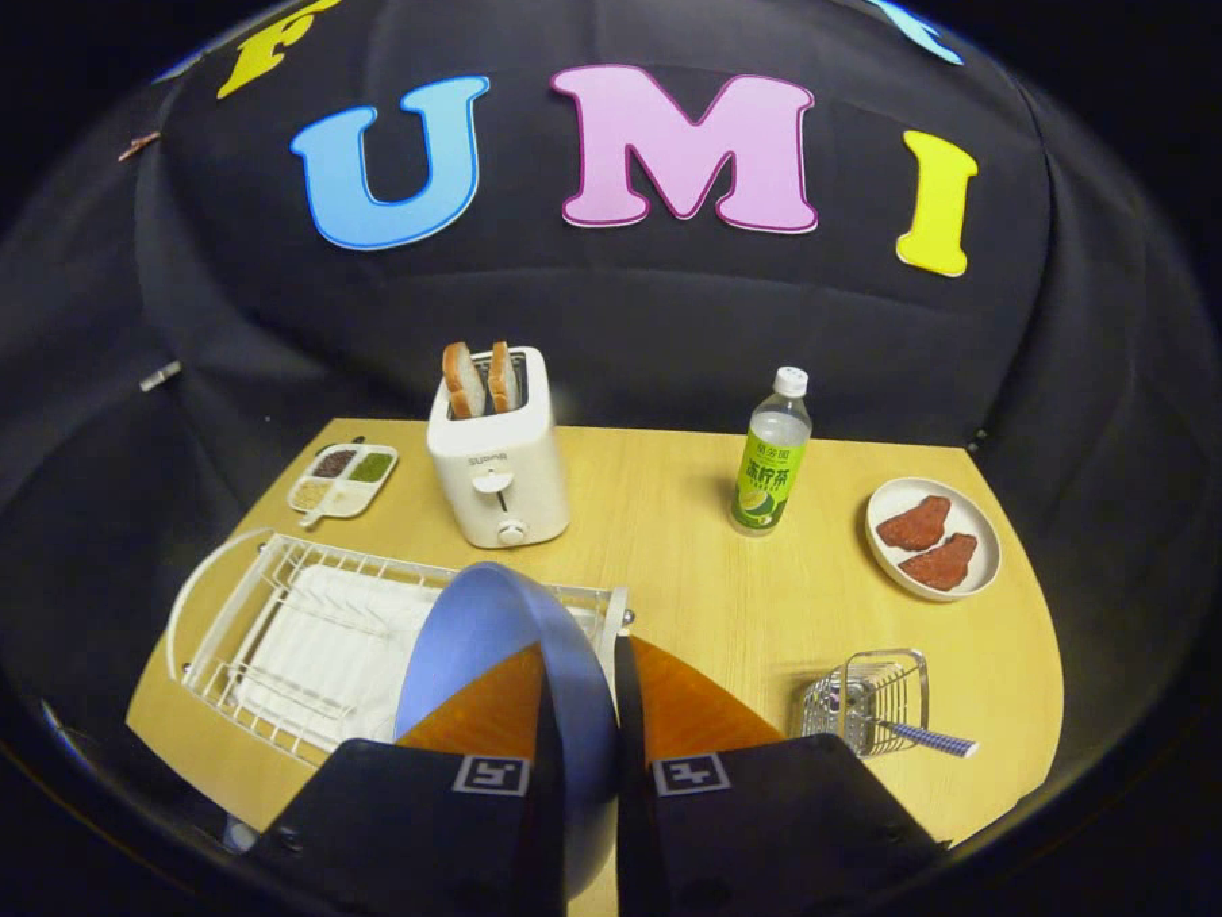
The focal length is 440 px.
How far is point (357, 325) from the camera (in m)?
0.60
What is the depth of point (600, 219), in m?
0.48
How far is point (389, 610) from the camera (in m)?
0.39
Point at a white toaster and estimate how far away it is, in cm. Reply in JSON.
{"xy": [496, 455], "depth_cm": 38.0}
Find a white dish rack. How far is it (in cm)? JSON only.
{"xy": [298, 664], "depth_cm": 33.1}
